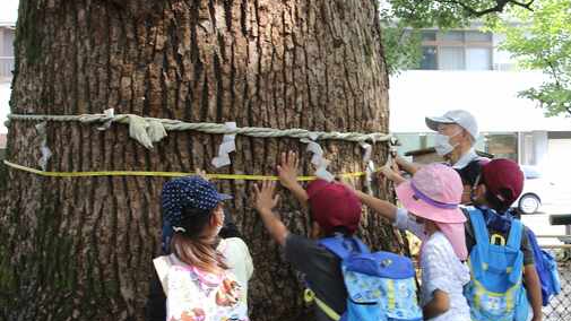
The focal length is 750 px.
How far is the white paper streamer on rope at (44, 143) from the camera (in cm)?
319.7
